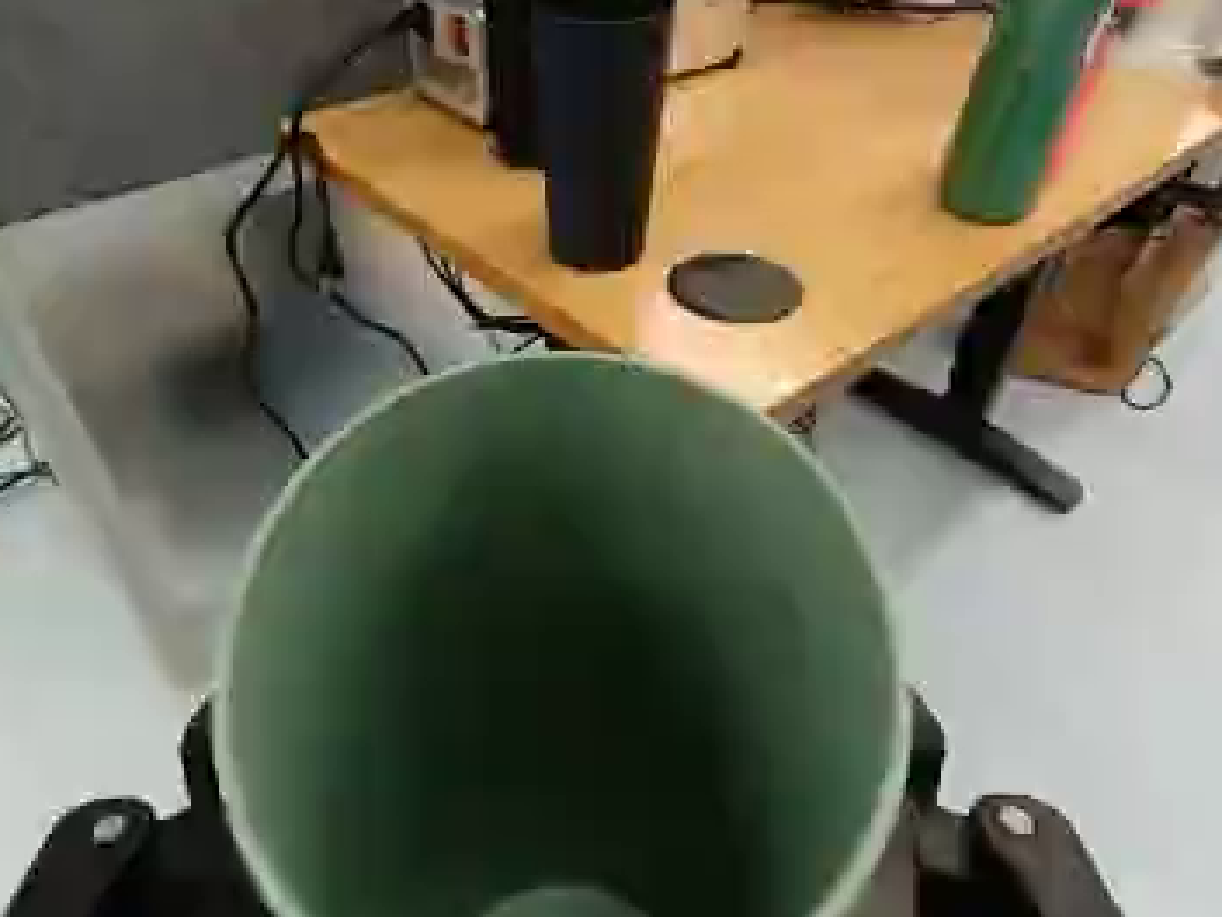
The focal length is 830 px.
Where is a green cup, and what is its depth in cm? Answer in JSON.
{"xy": [560, 713], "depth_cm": 18.5}
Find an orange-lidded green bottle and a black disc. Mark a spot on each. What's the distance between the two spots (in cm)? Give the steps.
Orange-lidded green bottle: pixel (1036, 74), depth ≈ 55.8 cm
Black disc: pixel (737, 290), depth ≈ 55.5 cm
Difference in the image plane ≈ 25.1 cm
Depth difference = 55.8 - 55.5 = 0.3 cm
Distance = √(difference in the image plane² + depth difference²) = √(25.1² + 0.3²) = 25.1 cm
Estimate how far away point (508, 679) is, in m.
0.175
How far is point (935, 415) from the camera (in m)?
1.476
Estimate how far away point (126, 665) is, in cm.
107.3
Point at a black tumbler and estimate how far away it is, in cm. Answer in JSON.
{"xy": [602, 126], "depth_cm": 50.6}
